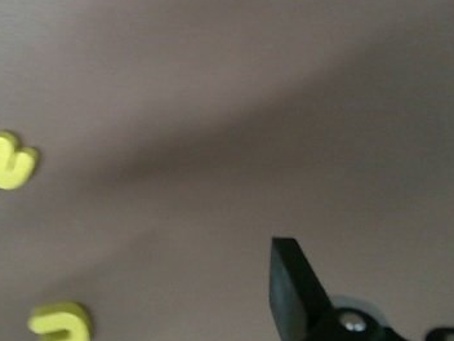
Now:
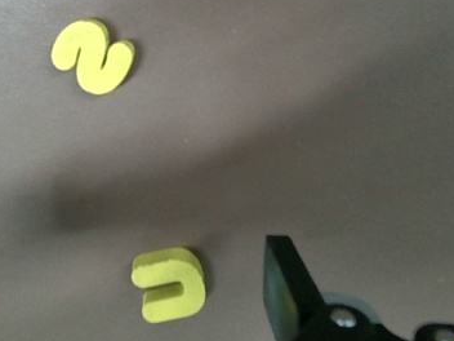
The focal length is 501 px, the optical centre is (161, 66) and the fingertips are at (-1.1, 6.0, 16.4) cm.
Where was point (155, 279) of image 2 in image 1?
[47, 327]
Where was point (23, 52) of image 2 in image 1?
out of view
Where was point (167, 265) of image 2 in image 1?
[56, 316]
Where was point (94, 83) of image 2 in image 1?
[4, 181]
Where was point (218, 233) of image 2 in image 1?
[104, 287]
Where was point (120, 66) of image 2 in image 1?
[23, 170]
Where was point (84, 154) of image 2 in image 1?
out of view
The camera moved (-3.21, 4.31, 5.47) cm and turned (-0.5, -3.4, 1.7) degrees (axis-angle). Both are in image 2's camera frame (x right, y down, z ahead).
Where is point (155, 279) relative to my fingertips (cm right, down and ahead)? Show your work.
Match in image 1: (47, 327)
Lens distortion: small
Corrected for the turn = (47, 327) rotated by (0.5, 3.4, -1.7) degrees = (86, 321)
Parallax in x = 86 - 155 = -69 px
Pixels from centre = 86 - 161 = -75 px
Depth = (focal length × move right - pixels from centre × move ahead) / parallax = (501 × (-3.21) - (-75) × 5.47) / (-69) = (-1608.21 - (-410.25)) / (-69) = -1197.96 / (-69) = 17.4 cm
Right of the camera = (x - centre x) × depth / focal length = (155 - 161) × 17.4 / 501 = -0.2 cm
Down from the camera = (y - centre y) × depth / focal length = (279 - 66) × 17.4 / 501 = 7.4 cm
From the fingertips = (right, down, depth) - fingertips = (-0.2, 7.4, 17.4) - (-1.1, 6.0, 16.4) = (0.9, 1.4, 1.0) cm
Between the fingers? maybe
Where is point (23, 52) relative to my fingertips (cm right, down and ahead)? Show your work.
Match in image 1: out of view, so can't triangulate
Estimated depth ≈ 16.8 cm
Right of the camera = (x - centre x) × depth / focal length = (23 - 161) × 16.8 / 501 = -4.6 cm
Down from the camera = (y - centre y) × depth / focal length = (52 - 66) × 16.8 / 501 = -0.5 cm
From the fingertips = (right, down, depth) - fingertips = (-4.6, -0.5, 16.8) - (-1.1, 6.0, 16.4) = (-3.5, -6.5, 0.4) cm
Between the fingers? no
